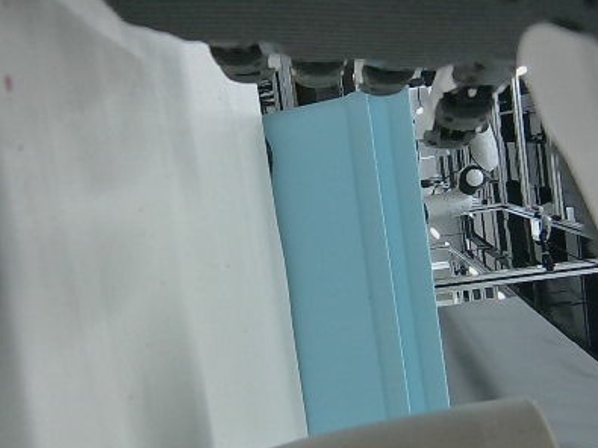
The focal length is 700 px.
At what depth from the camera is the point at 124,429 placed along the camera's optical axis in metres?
0.175

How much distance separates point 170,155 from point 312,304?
341 millimetres

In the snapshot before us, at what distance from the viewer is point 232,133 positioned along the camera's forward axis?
406 millimetres

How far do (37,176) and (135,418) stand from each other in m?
0.072

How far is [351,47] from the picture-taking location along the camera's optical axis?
0.317ft

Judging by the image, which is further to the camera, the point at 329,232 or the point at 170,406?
the point at 329,232

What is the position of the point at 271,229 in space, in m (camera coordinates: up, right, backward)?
(-0.004, -0.020, -0.521)

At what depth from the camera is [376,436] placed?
7.74 inches

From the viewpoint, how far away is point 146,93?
235mm

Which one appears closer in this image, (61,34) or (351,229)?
(61,34)

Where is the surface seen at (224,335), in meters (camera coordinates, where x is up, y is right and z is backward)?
(-0.049, -0.032, -0.307)

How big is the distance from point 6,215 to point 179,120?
0.151 metres

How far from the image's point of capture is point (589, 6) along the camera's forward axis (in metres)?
0.073

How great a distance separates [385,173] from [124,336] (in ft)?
1.346

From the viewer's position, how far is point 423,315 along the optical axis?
0.573m

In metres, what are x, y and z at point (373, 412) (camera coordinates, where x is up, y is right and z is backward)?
(-0.157, 0.062, -0.579)

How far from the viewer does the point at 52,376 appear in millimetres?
140

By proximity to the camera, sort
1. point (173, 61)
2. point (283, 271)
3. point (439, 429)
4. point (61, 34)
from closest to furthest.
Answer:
point (61, 34), point (439, 429), point (173, 61), point (283, 271)

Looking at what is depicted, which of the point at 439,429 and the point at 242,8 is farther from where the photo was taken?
the point at 439,429

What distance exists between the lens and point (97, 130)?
184mm

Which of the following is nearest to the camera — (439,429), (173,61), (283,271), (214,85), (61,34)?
(61,34)

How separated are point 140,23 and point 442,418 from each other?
14.5cm

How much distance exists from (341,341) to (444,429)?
0.389 meters
